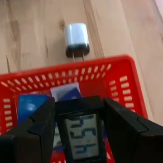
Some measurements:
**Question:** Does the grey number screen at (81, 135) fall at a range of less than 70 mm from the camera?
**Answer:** Nope.

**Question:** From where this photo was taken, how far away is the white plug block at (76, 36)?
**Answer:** The distance from the camera to the white plug block at (76, 36) is 175 mm.

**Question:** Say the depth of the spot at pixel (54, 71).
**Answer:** Relative to the camera, the spot at pixel (54, 71) sits at a depth of 142 mm.

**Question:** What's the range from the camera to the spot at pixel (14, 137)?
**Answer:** The estimated depth of the spot at pixel (14, 137) from the camera is 35 mm.

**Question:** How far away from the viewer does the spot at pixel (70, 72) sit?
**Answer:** The distance from the camera to the spot at pixel (70, 72) comes out to 153 mm.

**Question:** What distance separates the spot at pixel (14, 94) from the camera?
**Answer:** The photo places the spot at pixel (14, 94) at a depth of 180 mm.

